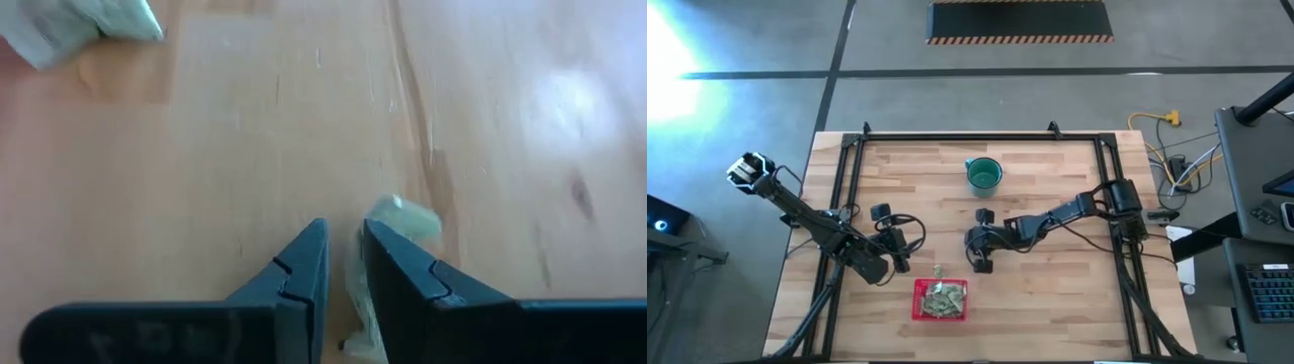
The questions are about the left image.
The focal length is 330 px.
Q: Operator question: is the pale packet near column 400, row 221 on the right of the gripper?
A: yes
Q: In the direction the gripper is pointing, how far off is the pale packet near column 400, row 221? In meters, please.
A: 0.010
